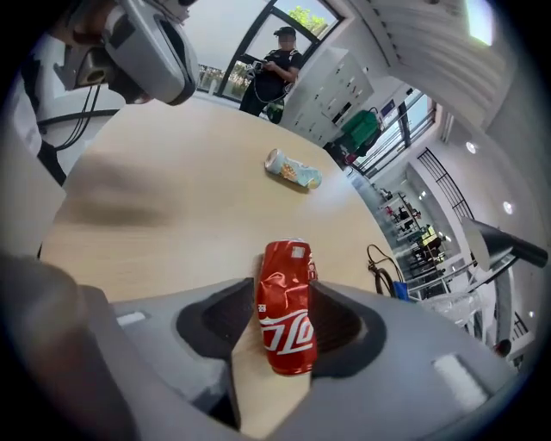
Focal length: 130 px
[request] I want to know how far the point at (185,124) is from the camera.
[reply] Estimated at 23.8 centimetres.
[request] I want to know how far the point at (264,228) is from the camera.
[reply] Estimated at 20.1 centimetres.
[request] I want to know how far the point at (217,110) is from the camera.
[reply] Estimated at 35.9 centimetres.
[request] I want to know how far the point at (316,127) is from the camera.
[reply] Estimated at 175.7 centimetres.
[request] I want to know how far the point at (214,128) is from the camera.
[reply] Estimated at 28.7 centimetres.
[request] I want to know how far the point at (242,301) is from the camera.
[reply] Estimated at 8.4 centimetres.
